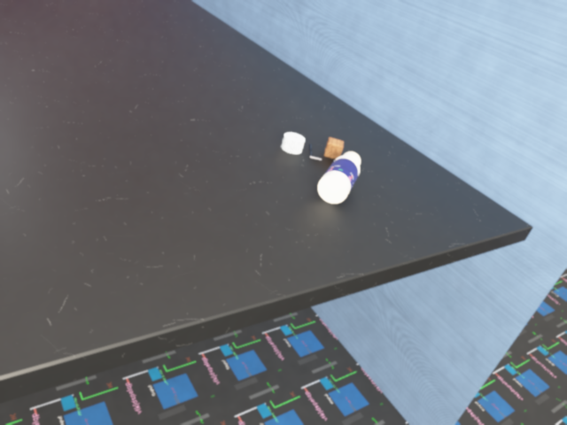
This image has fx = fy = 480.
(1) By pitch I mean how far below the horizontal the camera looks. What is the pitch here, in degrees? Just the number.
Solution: 31
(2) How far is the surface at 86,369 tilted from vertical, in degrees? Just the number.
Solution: 0
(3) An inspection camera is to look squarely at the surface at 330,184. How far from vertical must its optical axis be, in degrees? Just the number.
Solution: 90
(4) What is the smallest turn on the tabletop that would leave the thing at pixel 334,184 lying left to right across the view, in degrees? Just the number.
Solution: 70
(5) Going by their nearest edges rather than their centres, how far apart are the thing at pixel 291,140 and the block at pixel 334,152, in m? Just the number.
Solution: 0.038
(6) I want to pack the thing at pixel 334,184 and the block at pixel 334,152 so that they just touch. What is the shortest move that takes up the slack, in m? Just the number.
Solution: 0.033
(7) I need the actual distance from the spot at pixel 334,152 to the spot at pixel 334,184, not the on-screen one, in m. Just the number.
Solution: 0.148
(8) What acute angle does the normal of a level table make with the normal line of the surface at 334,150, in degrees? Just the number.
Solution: 90
